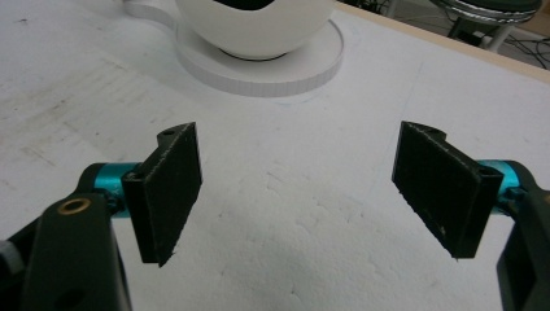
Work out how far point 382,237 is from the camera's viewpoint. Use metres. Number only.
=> 0.165
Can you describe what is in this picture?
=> Two black gripper fingers with teal parts are held open over a scuffed white surface, with a rounded white object on a flat whitish base behind them and part of a stool and some cables in the background.
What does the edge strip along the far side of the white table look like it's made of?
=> It looks like it's made of light-coloured wood.
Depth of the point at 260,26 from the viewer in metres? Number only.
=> 0.197
